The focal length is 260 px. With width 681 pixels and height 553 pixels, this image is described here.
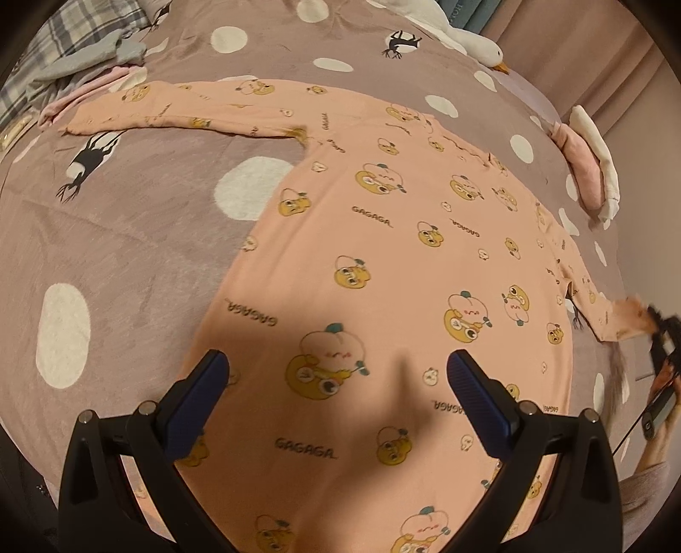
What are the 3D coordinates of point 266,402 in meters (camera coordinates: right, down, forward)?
(-0.038, 0.064, 0.120)

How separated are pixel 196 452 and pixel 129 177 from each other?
206 millimetres

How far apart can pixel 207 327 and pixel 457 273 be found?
0.598 ft

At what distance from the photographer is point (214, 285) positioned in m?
0.14

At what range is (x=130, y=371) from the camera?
0.10 metres

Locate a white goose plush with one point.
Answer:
[460, 33]

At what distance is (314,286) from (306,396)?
0.211ft

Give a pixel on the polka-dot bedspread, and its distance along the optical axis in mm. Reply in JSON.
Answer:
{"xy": [127, 238], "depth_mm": 132}

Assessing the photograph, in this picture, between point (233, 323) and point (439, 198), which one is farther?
point (439, 198)

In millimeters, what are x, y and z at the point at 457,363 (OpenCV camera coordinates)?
(49, 36, 98)

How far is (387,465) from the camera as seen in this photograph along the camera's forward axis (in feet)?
0.40

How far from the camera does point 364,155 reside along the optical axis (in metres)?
0.22

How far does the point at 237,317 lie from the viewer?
13.4cm

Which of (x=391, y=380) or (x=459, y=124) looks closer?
(x=391, y=380)

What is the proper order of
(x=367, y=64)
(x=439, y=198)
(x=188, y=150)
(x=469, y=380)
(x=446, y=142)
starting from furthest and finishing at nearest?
(x=367, y=64) > (x=446, y=142) > (x=439, y=198) > (x=188, y=150) > (x=469, y=380)

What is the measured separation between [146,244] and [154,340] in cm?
6.5

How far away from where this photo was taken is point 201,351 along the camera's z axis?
0.12 meters

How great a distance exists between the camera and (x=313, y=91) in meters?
0.25

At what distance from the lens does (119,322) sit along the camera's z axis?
0.11m
